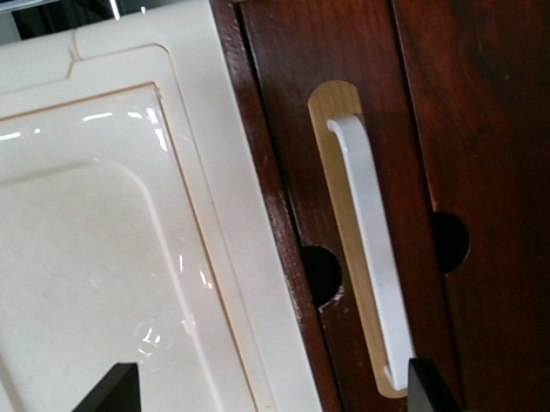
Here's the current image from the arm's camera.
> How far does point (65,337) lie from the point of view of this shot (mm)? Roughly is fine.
276 mm
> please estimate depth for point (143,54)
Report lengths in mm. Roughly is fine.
240 mm
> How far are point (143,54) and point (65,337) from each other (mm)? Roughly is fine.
170 mm
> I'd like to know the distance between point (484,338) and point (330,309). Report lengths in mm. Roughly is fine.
105 mm
